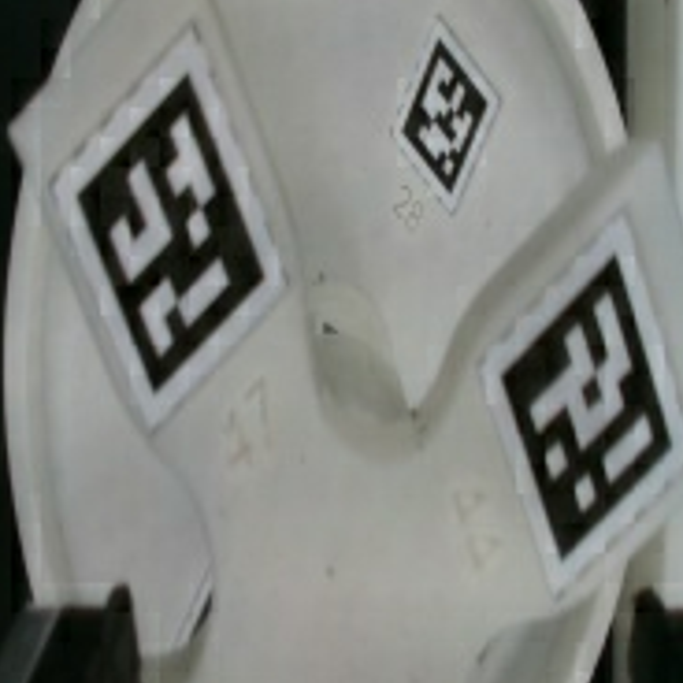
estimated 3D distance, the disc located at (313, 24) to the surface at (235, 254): 11.2 cm
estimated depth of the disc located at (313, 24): 18.5 cm
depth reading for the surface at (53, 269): 18.7 cm
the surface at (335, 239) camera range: 19.3 cm
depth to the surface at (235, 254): 8.5 cm
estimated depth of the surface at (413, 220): 19.3 cm
